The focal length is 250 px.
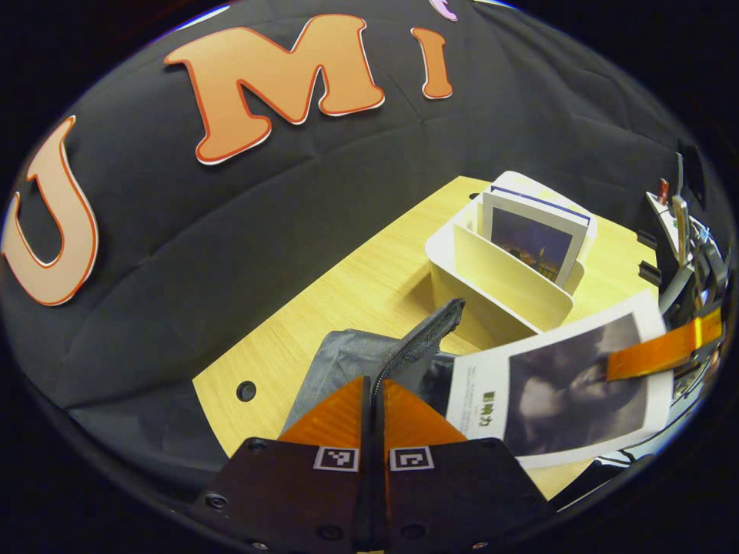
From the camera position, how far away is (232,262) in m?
0.403

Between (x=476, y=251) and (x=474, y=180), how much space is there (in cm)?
60.5

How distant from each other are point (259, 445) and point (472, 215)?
465 mm

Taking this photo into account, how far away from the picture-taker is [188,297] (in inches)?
14.30

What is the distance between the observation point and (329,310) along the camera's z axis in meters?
0.545

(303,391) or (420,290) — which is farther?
(420,290)

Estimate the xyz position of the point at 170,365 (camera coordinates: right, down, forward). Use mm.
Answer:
(-454, 228, 388)

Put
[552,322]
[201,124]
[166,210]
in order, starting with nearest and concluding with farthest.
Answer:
1. [201,124]
2. [166,210]
3. [552,322]

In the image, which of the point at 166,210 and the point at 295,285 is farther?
the point at 295,285

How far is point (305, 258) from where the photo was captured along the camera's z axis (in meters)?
0.541

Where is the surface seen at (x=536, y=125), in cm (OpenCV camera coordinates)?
(66.9, -68.9, 62.1)

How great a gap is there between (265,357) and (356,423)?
0.479 metres

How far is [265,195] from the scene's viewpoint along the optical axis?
1.228 ft

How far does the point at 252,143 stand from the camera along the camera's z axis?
0.959 ft

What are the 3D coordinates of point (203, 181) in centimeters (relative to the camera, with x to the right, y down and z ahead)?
(-24.4, -16.2, 27.6)

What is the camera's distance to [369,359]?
39.6 cm

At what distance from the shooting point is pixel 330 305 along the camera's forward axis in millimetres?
552

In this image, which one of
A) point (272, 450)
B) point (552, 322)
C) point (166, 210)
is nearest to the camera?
point (272, 450)

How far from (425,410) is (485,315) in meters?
0.268

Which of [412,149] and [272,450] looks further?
[412,149]

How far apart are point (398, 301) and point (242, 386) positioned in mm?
417

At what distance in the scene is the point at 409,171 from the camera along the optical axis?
62.0cm

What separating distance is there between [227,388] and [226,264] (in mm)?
331
